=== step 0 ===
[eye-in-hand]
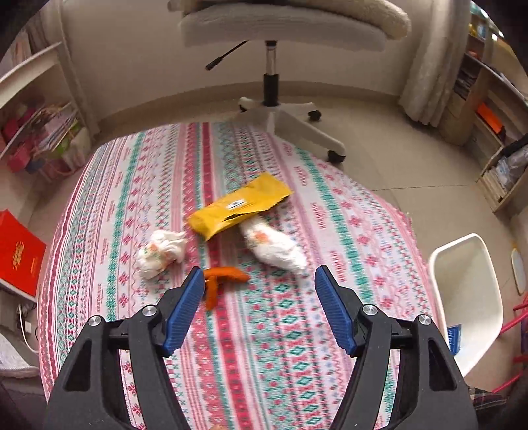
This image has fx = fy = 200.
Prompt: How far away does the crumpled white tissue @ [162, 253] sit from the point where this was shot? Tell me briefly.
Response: Roughly 0.200 meters.

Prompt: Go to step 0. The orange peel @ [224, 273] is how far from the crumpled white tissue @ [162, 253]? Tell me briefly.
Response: Best guess: 0.072 meters.

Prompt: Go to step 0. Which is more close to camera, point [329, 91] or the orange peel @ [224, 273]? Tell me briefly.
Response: Closer: the orange peel @ [224, 273]

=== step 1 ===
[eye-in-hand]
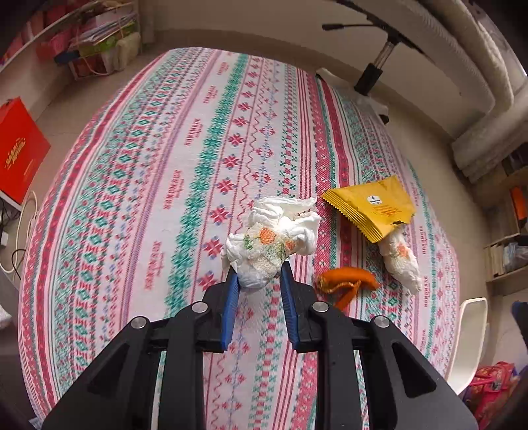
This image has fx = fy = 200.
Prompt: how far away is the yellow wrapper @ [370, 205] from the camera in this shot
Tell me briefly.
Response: Roughly 0.191 meters.

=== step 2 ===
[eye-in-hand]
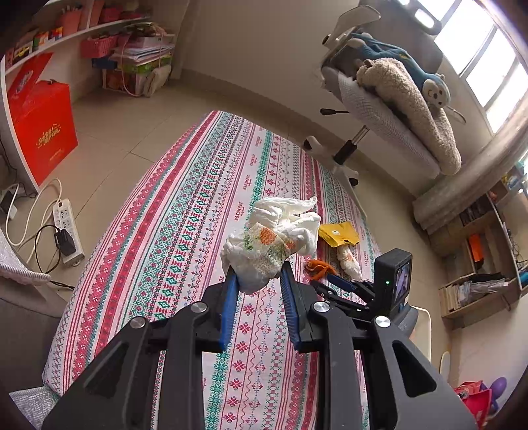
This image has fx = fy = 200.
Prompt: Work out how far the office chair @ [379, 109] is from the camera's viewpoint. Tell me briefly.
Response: Somewhere near 0.382 meters.

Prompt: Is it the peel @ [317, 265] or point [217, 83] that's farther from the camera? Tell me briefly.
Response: point [217, 83]

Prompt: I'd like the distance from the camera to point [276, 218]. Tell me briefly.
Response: Around 0.121 meters.

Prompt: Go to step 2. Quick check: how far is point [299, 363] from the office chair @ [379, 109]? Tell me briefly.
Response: Roughly 0.559 meters in a straight line.

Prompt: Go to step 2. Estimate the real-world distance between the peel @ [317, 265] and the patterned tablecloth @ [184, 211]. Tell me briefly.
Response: Roughly 0.245 meters in a straight line.

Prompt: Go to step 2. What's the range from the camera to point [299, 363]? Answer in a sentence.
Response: Point [299, 363] sits about 0.254 meters away.

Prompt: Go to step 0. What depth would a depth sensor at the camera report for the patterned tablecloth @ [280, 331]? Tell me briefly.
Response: Roughly 0.185 meters.

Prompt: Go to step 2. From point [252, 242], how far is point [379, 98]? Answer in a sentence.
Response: They're about 0.535 meters apart.

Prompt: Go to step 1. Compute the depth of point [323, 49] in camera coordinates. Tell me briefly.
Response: About 0.723 meters.

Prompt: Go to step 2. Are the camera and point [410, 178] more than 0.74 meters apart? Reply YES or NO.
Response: YES.

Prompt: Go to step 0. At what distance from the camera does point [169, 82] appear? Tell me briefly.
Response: Somewhere near 0.838 meters.

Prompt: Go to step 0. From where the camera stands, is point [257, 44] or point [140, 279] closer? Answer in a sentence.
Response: The closer one is point [140, 279].

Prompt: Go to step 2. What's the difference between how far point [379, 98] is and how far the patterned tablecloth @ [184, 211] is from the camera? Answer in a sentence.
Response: Depth difference is 0.074 meters.

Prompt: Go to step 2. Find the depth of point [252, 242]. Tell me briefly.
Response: 0.114 meters or so.

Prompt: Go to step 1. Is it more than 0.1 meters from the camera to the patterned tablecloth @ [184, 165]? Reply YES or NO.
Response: YES.

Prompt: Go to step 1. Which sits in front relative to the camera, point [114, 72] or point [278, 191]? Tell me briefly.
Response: Point [278, 191], it seems.

